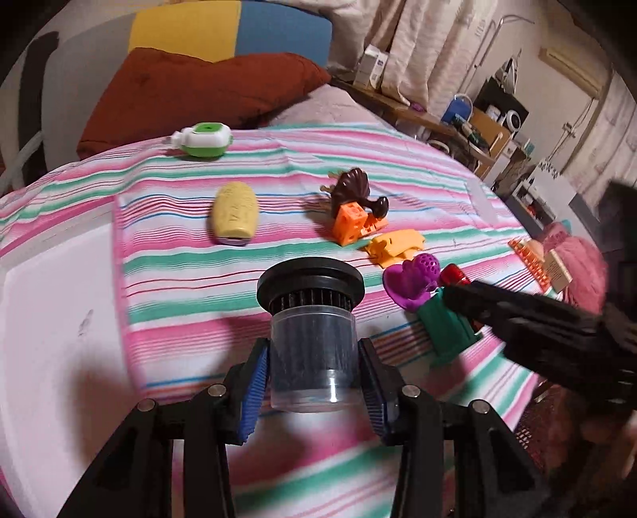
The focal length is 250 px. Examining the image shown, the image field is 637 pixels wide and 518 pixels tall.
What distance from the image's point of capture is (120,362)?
0.384ft

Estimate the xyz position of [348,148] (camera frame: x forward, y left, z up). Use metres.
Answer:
(0.392, -0.062, 0.233)

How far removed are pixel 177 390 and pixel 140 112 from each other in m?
0.466

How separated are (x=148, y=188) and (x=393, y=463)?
328mm

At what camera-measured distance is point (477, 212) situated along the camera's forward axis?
41.9 cm

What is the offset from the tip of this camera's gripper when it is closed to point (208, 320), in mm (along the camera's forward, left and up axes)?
(26, 72, 5)

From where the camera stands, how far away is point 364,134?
17.80 inches

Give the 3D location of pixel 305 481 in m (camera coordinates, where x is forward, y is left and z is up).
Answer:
(0.109, 0.005, -0.121)

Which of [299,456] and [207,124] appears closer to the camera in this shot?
[299,456]

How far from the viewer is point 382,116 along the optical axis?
0.811 meters

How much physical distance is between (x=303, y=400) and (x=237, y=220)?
0.497ft

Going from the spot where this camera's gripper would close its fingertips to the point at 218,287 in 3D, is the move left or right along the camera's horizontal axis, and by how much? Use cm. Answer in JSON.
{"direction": "left", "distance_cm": 7.1}

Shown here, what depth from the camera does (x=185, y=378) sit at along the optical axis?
0.128 meters

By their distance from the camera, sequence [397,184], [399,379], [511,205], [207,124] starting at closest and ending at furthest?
[399,379] → [207,124] → [397,184] → [511,205]

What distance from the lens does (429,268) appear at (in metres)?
0.197

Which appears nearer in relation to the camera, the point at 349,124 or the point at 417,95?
the point at 349,124

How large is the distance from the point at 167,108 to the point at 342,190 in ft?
1.235

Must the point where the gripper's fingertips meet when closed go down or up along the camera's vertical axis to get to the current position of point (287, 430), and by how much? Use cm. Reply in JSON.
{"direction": "down", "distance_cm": 5.7}

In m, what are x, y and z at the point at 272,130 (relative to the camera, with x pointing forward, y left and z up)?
(0.367, 0.071, 0.257)

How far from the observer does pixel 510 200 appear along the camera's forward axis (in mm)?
1819

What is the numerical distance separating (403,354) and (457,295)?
0.070 meters

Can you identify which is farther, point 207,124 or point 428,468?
point 207,124

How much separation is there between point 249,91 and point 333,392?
0.513m

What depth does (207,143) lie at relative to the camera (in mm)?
243

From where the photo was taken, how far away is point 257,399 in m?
0.085

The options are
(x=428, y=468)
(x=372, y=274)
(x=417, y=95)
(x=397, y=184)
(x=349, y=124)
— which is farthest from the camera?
(x=417, y=95)

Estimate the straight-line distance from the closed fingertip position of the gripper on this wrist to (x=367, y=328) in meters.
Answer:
0.073
